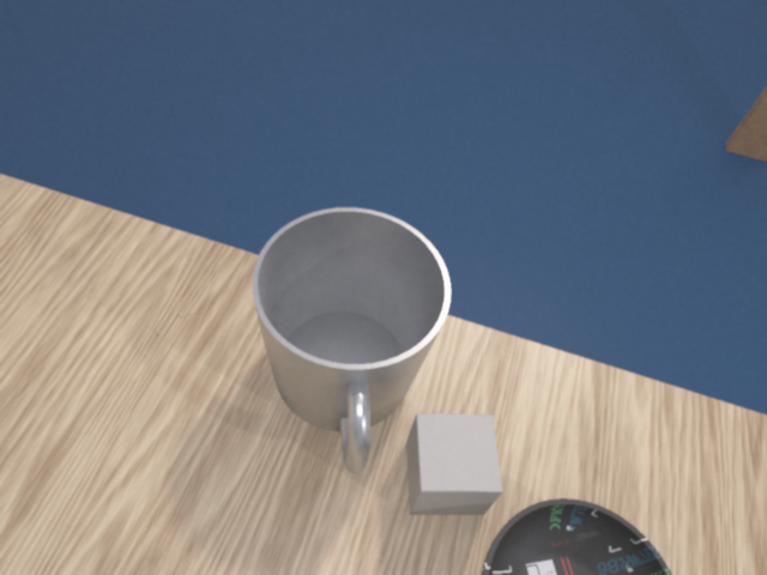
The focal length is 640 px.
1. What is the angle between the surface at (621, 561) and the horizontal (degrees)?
43 deg
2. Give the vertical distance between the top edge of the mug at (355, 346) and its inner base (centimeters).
8 cm
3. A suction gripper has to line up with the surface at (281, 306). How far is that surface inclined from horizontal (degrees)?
85 deg
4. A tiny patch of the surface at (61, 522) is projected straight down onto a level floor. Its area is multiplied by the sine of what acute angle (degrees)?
90 deg
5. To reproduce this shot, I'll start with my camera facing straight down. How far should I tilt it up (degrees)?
36 deg
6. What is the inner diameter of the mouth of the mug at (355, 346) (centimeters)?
9 cm
